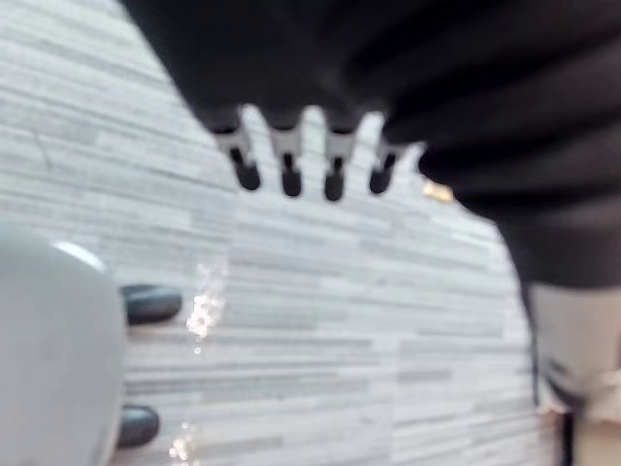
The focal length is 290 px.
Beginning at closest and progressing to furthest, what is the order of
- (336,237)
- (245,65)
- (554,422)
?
1. (245,65)
2. (336,237)
3. (554,422)

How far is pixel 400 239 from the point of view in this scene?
826 mm

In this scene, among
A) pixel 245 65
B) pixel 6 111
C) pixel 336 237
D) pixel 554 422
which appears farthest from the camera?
pixel 554 422

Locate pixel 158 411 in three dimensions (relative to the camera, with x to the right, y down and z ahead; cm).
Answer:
(-28.0, 29.5, 51.7)

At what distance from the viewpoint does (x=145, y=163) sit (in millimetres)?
544

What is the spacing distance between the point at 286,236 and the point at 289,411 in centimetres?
37.7

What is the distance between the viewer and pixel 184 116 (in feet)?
1.916

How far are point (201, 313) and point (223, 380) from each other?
0.139m

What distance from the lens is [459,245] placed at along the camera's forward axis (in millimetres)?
945

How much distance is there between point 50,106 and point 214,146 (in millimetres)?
266

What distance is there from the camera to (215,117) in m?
0.170

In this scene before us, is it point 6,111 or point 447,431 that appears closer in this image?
point 6,111

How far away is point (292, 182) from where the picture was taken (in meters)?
0.207

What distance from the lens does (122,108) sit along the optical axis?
0.539 m

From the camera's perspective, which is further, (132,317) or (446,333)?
(446,333)

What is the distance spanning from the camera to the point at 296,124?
7.08 inches

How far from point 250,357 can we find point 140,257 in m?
0.287

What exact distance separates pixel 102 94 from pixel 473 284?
108.2 cm

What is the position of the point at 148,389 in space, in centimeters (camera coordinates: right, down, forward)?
(-29.5, 25.6, 51.4)

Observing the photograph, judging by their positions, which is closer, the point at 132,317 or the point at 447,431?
the point at 132,317

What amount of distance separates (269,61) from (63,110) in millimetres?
568

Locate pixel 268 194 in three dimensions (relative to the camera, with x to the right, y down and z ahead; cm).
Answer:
(-11.0, -10.8, 64.9)

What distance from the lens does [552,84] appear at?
0.361ft
